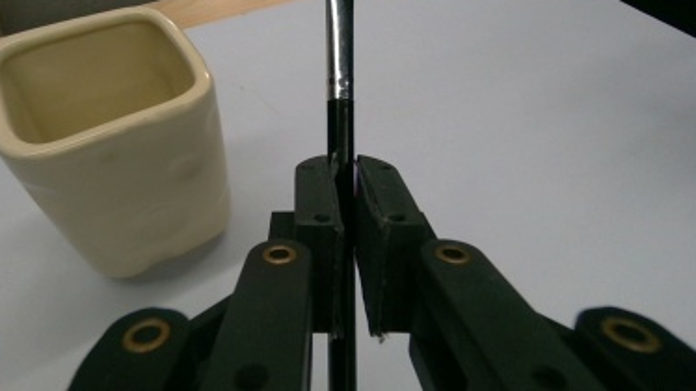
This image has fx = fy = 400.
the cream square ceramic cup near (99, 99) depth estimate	21.4 cm
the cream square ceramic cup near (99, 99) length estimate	12.7 cm
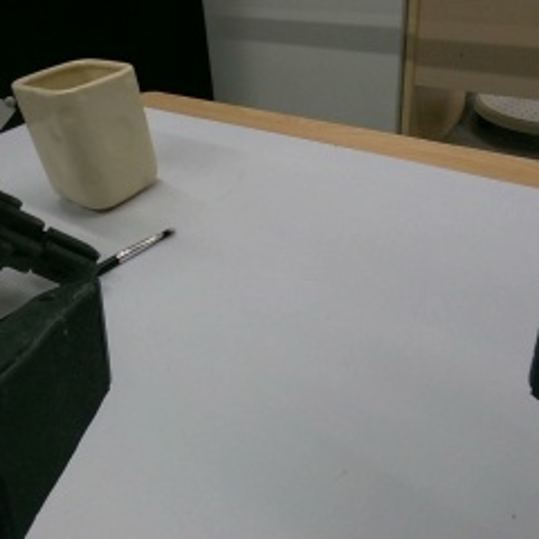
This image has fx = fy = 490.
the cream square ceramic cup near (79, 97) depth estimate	36.5 cm
